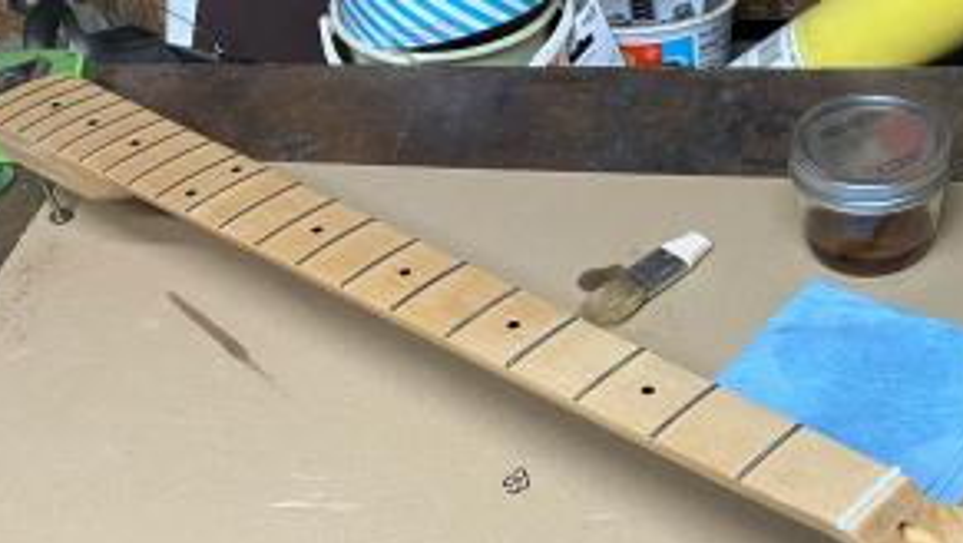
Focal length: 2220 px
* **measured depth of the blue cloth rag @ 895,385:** 117.6 centimeters
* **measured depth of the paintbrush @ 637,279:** 123.5 centimeters
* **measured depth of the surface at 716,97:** 140.0 centimeters
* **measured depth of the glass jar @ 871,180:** 120.9 centimeters
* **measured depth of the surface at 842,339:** 120.3 centimeters
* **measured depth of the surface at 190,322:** 126.1 centimeters
